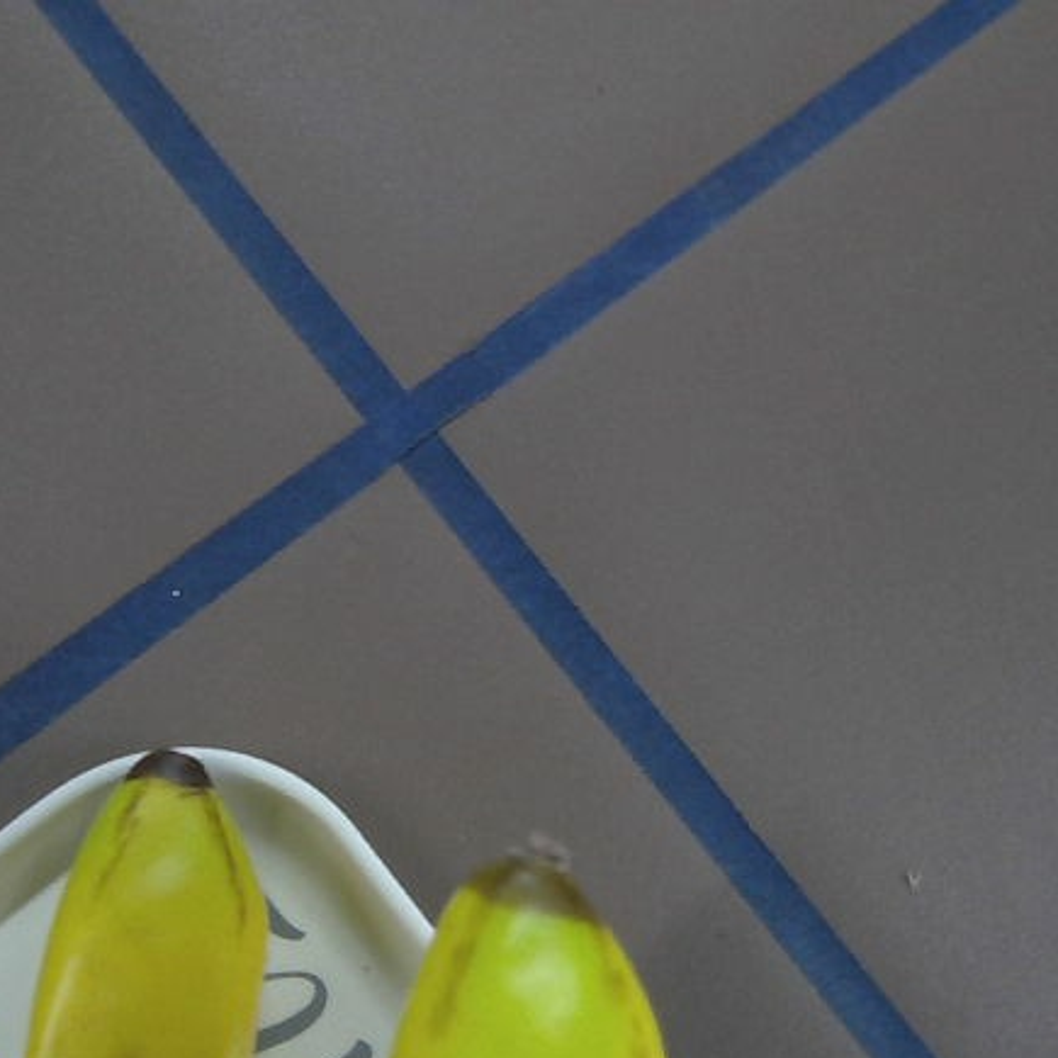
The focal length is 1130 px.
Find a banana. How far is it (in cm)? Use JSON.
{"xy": [156, 949], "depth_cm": 15.3}
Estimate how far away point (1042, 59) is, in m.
0.25
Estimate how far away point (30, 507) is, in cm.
19.6
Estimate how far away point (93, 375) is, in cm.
20.2
